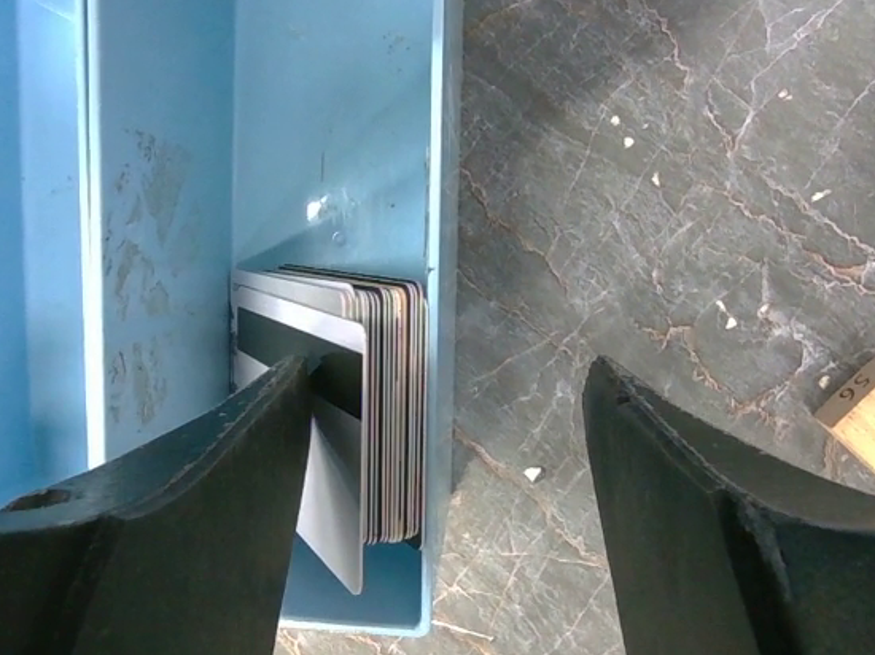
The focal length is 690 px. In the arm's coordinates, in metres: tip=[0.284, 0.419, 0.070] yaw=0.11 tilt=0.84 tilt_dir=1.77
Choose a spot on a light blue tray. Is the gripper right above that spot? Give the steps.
Light blue tray: at (108, 121)
Spot straight below the gripper: (447, 368)
Offset right in the image ~ -0.073 m
Offset up in the image ~ 0.053 m
Image right, in the arm's axes = (cos(yaw), sin(yaw)) = (cos(0.11), sin(0.11)) = (0.994, 0.110)
Image up, in the arm's axes = (-sin(yaw), cos(yaw)) = (-0.110, 0.994)
Move = offset right * image right + offset up * image up = -0.073 * (0.994, 0.110) + 0.053 * (-0.110, 0.994) = (-0.078, 0.045) m
New position = tip + move = (0.284, 0.419) + (-0.078, 0.045) = (0.206, 0.464) m
Length of the move = sqrt((-0.078)**2 + 0.045**2) = 0.090 m
Lined up (within 0.02 m)? 0.090 >= 0.02, so no
